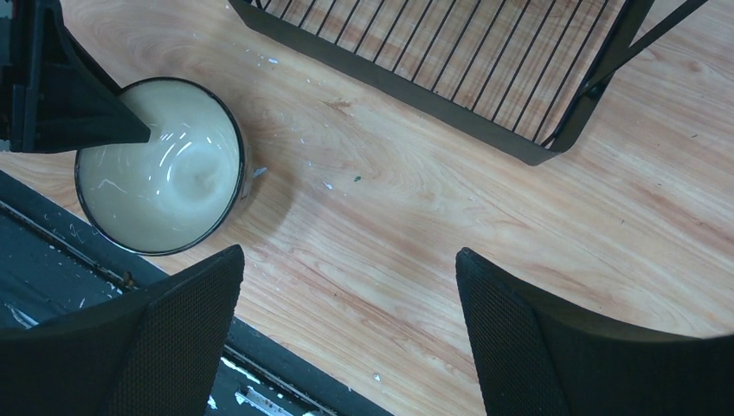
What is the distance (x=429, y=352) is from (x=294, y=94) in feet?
0.814

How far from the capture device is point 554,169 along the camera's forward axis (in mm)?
306

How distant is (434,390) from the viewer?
301mm

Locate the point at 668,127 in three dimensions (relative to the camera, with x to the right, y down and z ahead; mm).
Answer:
(249, -64, 301)

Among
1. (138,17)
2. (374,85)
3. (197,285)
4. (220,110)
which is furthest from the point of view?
(138,17)

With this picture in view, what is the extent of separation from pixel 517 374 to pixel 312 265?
0.793 feet

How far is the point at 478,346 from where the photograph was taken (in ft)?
0.392

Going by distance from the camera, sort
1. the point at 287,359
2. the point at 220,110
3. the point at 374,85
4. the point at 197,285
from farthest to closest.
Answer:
1. the point at 287,359
2. the point at 374,85
3. the point at 220,110
4. the point at 197,285

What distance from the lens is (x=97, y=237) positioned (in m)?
0.341

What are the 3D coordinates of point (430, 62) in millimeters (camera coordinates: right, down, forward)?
(58, -124, 322)

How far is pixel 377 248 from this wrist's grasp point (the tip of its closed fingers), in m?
0.167

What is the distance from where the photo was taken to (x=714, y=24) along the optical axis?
0.305 metres

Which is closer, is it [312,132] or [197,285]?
[197,285]

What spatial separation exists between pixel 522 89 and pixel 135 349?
1.060ft

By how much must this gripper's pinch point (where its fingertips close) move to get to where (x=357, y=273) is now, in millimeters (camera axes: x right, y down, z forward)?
(1, 37, 165)

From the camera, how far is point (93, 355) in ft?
0.221

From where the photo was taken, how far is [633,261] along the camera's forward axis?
296mm

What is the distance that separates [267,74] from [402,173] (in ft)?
0.498

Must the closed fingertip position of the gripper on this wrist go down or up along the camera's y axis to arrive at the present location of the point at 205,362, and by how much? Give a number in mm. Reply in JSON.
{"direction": "down", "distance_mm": 29}

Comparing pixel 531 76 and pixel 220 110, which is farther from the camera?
pixel 531 76

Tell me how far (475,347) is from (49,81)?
272mm

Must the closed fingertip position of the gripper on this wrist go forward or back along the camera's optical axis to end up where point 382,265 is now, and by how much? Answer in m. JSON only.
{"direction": "forward", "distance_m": 0.163}

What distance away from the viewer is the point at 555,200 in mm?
304

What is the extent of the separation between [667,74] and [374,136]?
24.7 centimetres

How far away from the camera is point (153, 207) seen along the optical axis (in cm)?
31.2

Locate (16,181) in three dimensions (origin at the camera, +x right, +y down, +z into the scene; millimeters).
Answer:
(-330, -23, 351)

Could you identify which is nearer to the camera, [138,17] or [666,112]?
[666,112]
